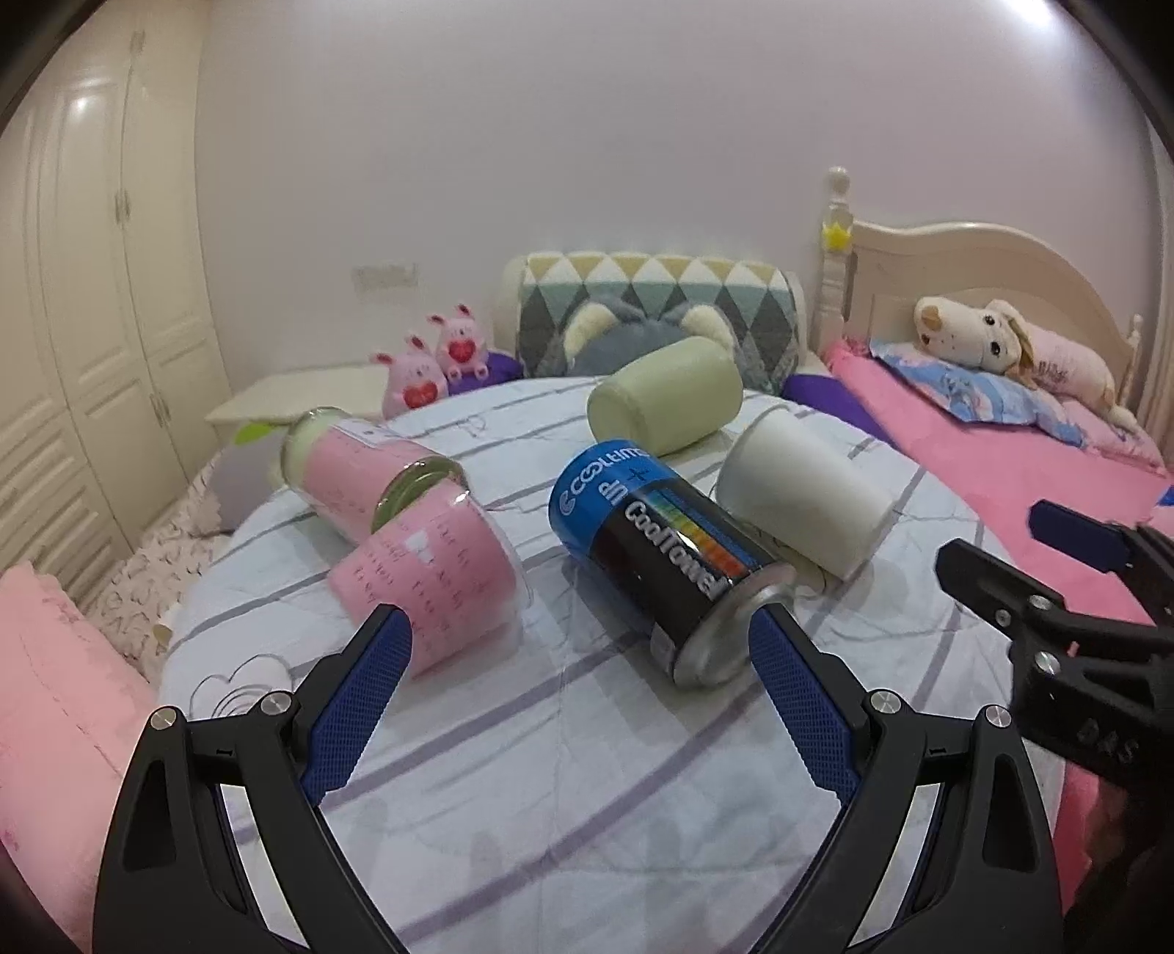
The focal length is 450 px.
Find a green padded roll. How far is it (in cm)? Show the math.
Position in the image: (674, 395)
Edge pixels: (644, 356), (686, 445)
Size in pixels = √((686 − 644)² + (445 − 356)²) = 98 px
True size ≈ 7.1 cm
Distance from the camera = focal length × true size ÷ size in pixels = 450 × 7.1 ÷ 98 = 32.6 cm
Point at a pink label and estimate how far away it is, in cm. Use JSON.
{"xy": [348, 468], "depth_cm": 21.1}
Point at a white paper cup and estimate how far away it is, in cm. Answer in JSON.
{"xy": [780, 478], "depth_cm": 21.2}
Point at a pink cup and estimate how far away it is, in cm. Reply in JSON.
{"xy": [442, 564], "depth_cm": 16.2}
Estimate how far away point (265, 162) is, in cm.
98.6
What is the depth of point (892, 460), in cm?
31.5
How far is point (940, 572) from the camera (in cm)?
11.1
